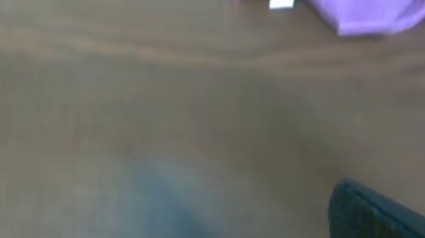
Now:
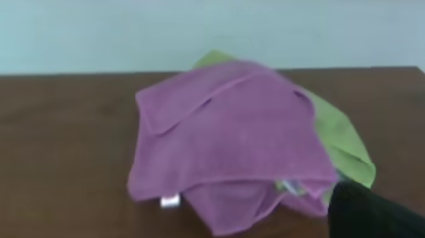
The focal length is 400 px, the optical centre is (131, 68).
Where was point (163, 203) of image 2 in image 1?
[273, 4]
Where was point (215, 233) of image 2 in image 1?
[343, 29]
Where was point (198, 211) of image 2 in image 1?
[321, 6]
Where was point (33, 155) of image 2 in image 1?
out of view
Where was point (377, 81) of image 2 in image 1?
out of view
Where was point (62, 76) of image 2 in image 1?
out of view
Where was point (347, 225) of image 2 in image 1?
on the gripper
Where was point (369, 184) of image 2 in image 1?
out of view
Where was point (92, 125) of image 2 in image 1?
out of view
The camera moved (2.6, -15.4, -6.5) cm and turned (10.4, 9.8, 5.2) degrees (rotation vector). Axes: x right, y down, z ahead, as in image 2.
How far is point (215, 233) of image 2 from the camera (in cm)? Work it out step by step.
Match in image 1: (343, 29)
Lens distortion: small
Corrected for the turn = (343, 29) rotated by (-10.4, -9.8, -5.2) degrees = (260, 87)
Shift in y = 87 - 233 = -146 px
Pixels from centre = 87 - 68 = 19 px
Depth = (focal length * move down - pixels from centre * move ahead) / shift = (400 * (-15.4) - 19 * (-6.5)) / (-146) = (-6160 - (-123.5)) / (-146) = -6036.5 / (-146) = 41.3 cm
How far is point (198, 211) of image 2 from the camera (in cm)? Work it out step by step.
Match in image 1: (321, 6)
Lens distortion: small
Corrected for the turn = (321, 6) rotated by (-10.4, -9.8, -5.2) degrees = (238, 68)
Shift in y = 68 - 211 = -143 px
Pixels from centre = 68 - 68 = 0 px
Depth = (focal length * move down - pixels from centre * move ahead) / shift = (400 * (-15.4) - 0 * (-6.5)) / (-143) = (-6160 - 0) / (-143) = -6160 / (-143) = 43.1 cm
